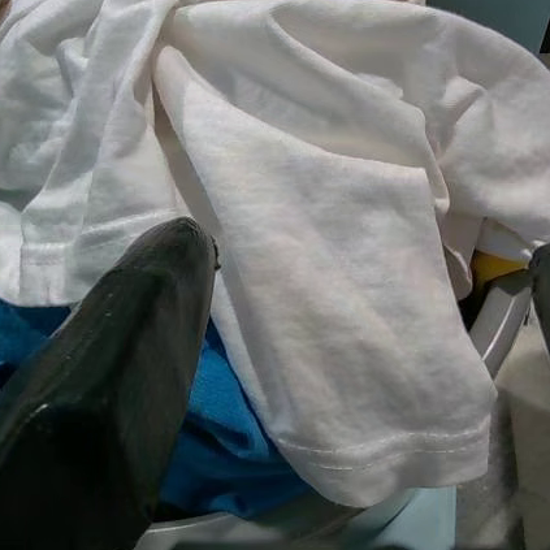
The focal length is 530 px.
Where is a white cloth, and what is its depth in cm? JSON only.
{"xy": [345, 135], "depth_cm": 13.7}
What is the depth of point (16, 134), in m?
0.151
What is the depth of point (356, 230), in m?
0.132
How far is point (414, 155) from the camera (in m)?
0.143
